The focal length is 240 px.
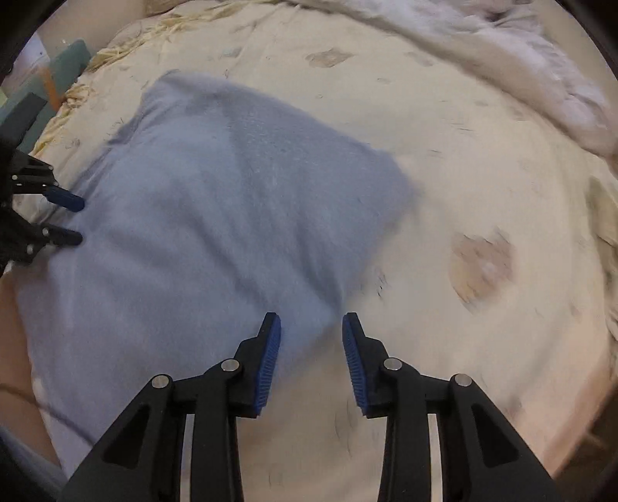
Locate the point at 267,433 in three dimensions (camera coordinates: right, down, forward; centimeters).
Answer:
(-2.3, 9.7, 10.3)

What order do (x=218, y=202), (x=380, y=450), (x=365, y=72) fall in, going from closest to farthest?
(x=380, y=450)
(x=218, y=202)
(x=365, y=72)

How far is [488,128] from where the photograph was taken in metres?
0.17

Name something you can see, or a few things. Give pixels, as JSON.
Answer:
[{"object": "rumpled pale duvet", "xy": [522, 58]}]

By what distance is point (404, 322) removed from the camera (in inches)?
4.72

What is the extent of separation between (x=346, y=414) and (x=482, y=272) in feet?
0.40

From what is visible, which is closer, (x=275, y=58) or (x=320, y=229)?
(x=320, y=229)

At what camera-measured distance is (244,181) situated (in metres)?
0.15

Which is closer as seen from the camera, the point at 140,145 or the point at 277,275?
the point at 277,275

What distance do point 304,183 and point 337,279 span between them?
0.214ft

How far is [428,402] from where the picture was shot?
0.06 m

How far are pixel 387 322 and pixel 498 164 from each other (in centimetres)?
18.1

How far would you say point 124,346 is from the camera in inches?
4.55

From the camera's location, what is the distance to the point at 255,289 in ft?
0.42

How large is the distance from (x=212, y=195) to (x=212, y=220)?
0.78 inches

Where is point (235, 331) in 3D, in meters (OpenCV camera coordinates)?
(-0.041, 0.041, 0.123)

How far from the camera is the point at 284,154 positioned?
156 mm

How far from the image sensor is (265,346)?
0.292ft
